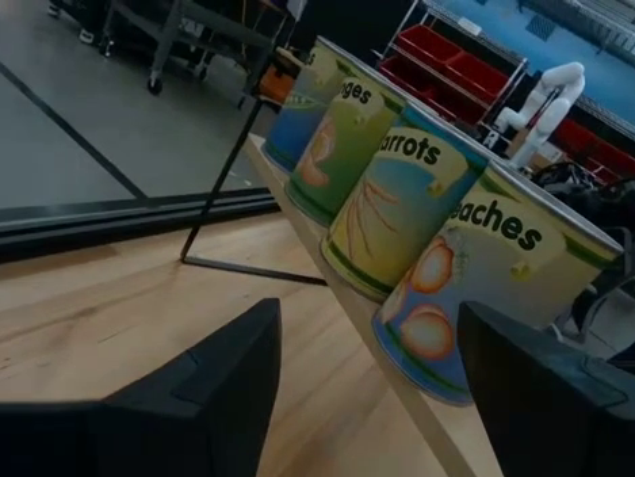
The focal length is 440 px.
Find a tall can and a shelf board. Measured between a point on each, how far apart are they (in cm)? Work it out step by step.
Tall can: at (328, 68), depth ≈ 32.5 cm
Shelf board: at (448, 424), depth ≈ 19.3 cm
Offset across the image ≈ 21.9 cm
Depth offset = 32.5 - 19.3 = 13.2 cm
Total distance = √(offset across the image² + depth offset²) = √(21.9² + 13.2²) = 25.6 cm
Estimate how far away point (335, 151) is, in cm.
28.7
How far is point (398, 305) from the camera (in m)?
0.21
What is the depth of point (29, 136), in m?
2.02
